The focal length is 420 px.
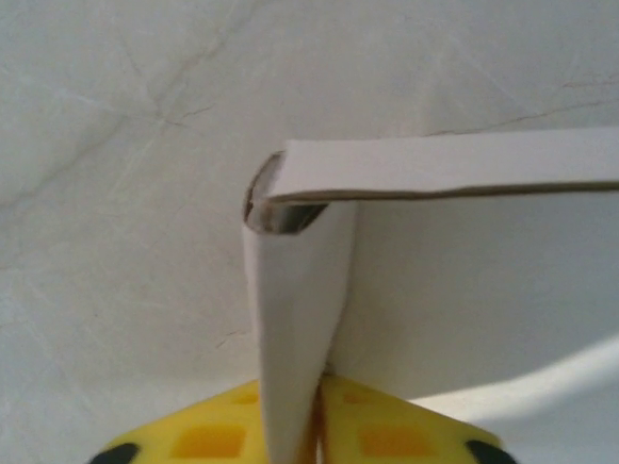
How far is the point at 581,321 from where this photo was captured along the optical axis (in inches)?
4.93

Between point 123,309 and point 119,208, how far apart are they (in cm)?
2.9

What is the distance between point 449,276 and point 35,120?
0.125 m

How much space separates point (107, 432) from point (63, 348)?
2.7cm

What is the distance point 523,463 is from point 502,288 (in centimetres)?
5.4

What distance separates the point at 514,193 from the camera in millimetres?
119

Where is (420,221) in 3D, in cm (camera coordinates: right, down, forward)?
(3.2, -0.3, 12.1)

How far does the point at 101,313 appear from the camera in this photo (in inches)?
4.54

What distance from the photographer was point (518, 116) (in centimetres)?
12.4

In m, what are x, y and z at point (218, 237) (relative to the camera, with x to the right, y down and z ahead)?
(-0.026, 0.002, 0.118)

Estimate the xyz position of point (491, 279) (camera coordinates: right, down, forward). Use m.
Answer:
(0.053, 0.014, 0.123)

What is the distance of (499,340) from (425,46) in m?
0.088

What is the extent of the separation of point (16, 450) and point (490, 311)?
14.2 cm

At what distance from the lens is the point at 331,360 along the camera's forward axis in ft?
0.396

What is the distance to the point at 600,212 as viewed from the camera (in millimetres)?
124

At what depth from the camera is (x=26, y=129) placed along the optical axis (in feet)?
0.373

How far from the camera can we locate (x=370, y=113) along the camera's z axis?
0.121 metres

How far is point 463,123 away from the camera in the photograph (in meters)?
0.123
